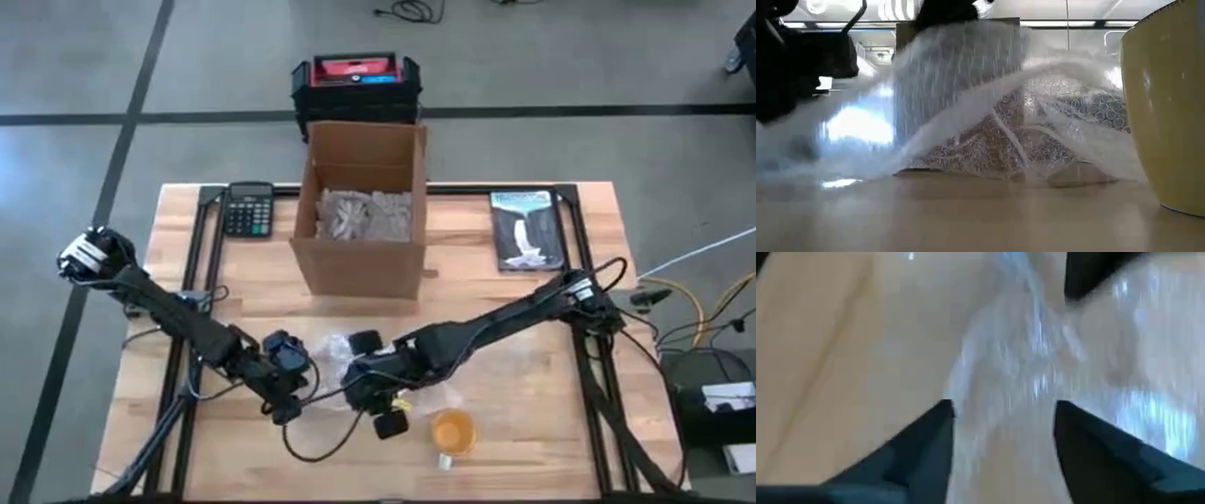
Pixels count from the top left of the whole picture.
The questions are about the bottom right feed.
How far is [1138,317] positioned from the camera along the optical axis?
0.795 feet

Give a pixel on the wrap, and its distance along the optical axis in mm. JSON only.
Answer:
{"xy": [1008, 397], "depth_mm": 229}

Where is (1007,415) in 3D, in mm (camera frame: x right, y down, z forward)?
(18, 25, 227)

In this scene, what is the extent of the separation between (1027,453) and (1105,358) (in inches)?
3.43

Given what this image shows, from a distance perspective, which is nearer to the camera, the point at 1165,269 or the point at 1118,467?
the point at 1118,467

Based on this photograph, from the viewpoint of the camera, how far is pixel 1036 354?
0.766 ft

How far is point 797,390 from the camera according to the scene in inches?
8.61

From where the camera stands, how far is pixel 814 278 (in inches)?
8.96

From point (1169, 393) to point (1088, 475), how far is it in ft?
0.625

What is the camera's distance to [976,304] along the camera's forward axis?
23.4 cm

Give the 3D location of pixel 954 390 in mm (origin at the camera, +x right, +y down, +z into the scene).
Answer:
(-18, 8, 227)

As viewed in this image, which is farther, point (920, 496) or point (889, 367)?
point (889, 367)

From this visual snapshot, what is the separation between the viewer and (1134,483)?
0.204 ft

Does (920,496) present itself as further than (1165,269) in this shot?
No

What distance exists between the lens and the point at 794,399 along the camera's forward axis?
0.218 metres

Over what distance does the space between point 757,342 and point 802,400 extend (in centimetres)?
5.0

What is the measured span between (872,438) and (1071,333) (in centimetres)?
15.4

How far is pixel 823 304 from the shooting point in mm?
226
